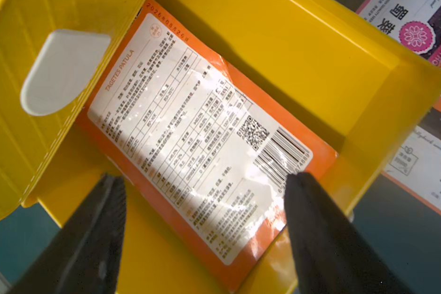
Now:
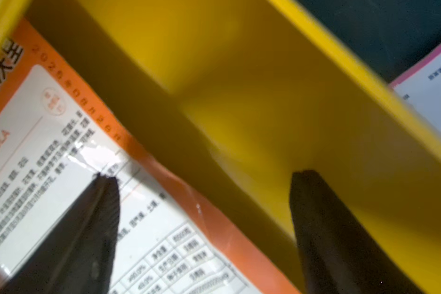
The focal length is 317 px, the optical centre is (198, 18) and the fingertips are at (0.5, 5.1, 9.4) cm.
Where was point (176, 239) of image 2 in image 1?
[216, 91]
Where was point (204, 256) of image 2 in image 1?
[230, 94]
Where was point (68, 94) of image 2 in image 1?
[163, 24]
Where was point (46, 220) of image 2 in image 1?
[147, 99]
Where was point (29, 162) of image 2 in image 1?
[143, 64]
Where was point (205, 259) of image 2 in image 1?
[232, 96]
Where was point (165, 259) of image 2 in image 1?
[212, 105]
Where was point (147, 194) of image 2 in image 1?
[201, 70]
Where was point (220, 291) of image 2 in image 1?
[240, 113]
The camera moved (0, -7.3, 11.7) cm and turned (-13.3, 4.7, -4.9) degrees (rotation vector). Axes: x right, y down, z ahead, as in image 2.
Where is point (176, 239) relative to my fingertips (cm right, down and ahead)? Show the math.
Match in image 1: (216, 91)
Lens distortion: small
Without the rotation = (216, 91) rotated by (13.3, -4.7, 4.9) degrees = (187, 16)
Shift in y = 16 - 239 = -223 px
Pixels from centre = 16 - 18 = -2 px
Depth = (focal length * move down - pixels from centre * move ahead) / shift = (317 * (-7.3) - (-2) * 11.7) / (-223) = (-2314.1 - (-23.4)) / (-223) = -2290.7 / (-223) = 10.3 cm
Right of the camera ~ -0.7 cm
Down from the camera ~ 6.7 cm
Offset = (right, down, depth) - fingertips = (-0.7, 6.7, 10.3) - (0.5, 5.1, 9.4) = (-1.2, 1.6, 0.9) cm
If I closed now, would that point be between the fingertips? no
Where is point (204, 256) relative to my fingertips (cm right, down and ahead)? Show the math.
Match in image 1: (230, 94)
Lens distortion: small
Without the rotation = (230, 94) rotated by (13.3, -4.7, 4.9) degrees = (200, 20)
Shift in y = 20 - 256 = -236 px
Pixels from centre = 20 - 18 = 2 px
Depth = (focal length * move down - pixels from centre * move ahead) / shift = (317 * (-7.3) - 2 * 11.7) / (-236) = (-2314.1 - 23.4) / (-236) = -2337.5 / (-236) = 9.9 cm
Right of the camera ~ 0.2 cm
Down from the camera ~ 6.9 cm
Offset = (right, down, depth) - fingertips = (0.2, 6.9, 9.9) - (0.5, 5.1, 9.4) = (-0.3, 1.8, 0.5) cm
If I closed now, would that point be between the fingertips? no
